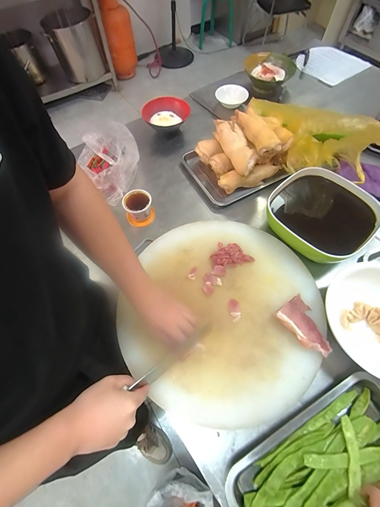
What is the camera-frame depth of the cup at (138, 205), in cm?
70.1
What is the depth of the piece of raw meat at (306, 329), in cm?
51.8
